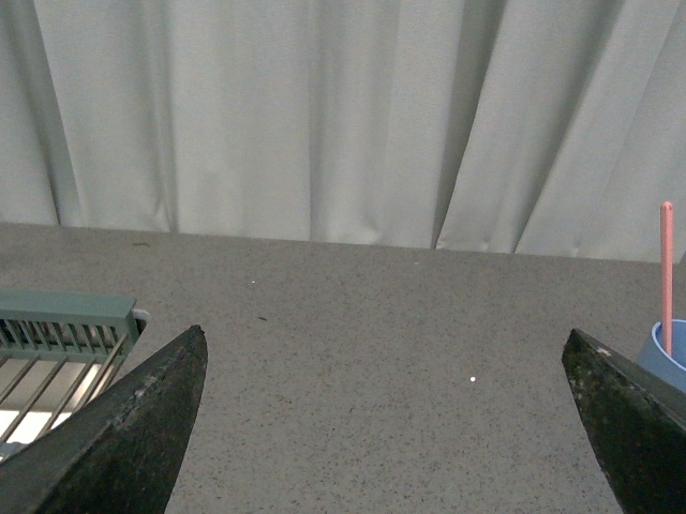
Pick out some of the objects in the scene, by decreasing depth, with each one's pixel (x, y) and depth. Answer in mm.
1. white curtain: [531, 126]; 572 mm
2. green dish rack: [59, 350]; 496 mm
3. blue cup: [653, 358]; 365 mm

